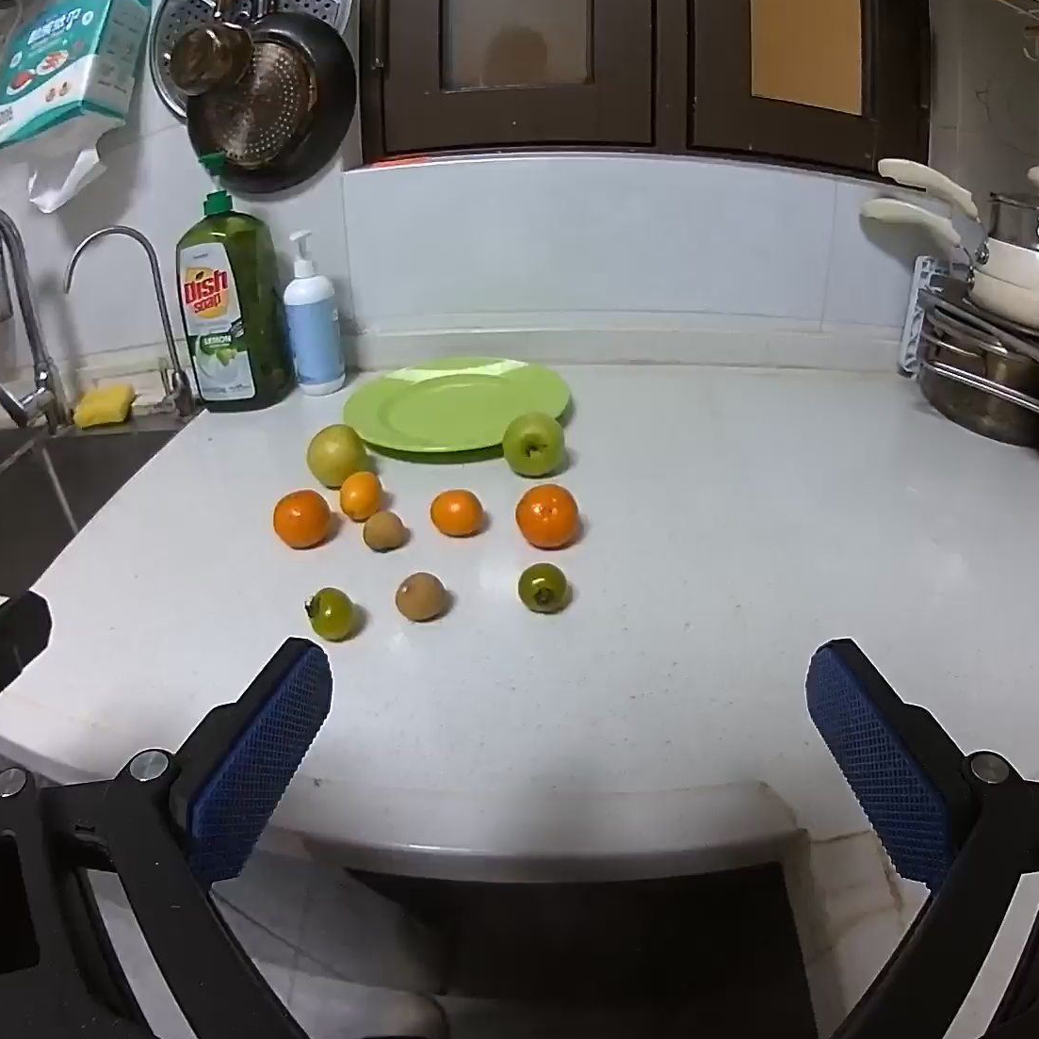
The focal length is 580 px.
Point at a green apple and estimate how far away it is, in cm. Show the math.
Pixel: (531, 439)
Opposite edges: (502, 444), (563, 444)
Size in pixels = 563 - 502 = 61 px
Actual size ~ 4.7 cm
Distance from the camera = focal length * actual size / size in pixels = 580 * 4.7 / 61 = 44.7 cm
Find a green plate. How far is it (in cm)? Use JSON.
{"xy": [447, 405], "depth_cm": 58.1}
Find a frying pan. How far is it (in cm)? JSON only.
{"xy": [306, 35], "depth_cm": 45.6}
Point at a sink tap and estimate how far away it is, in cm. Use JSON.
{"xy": [175, 376], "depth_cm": 59.2}
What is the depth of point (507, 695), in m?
0.277
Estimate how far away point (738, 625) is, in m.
0.320
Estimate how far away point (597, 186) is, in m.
0.600
